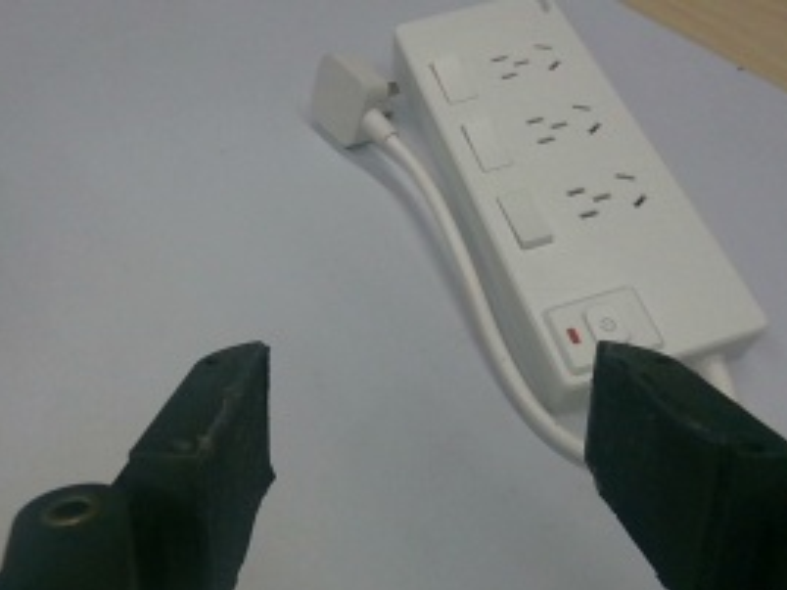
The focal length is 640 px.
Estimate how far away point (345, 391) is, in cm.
26.6
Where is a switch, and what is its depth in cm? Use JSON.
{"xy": [447, 68], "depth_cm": 30.8}
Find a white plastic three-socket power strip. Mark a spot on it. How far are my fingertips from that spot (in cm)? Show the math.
Where the fingertips would meet: at (421, 400), depth ≈ 11.2 cm
White plastic three-socket power strip: at (603, 268), depth ≈ 25.4 cm
Ahead = object depth - fingertip depth = 25.4 - 11.2 = 14.2 cm
Right of the fingertips ≈ 8.4 cm
Down from the fingertips ≈ -4.2 cm
Straight-line distance = √(ahead² + right² + down²) = √(14.2² + 8.4² + (-4.2)²) = 17.0 cm
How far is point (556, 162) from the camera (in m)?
0.28
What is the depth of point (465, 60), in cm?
31.1
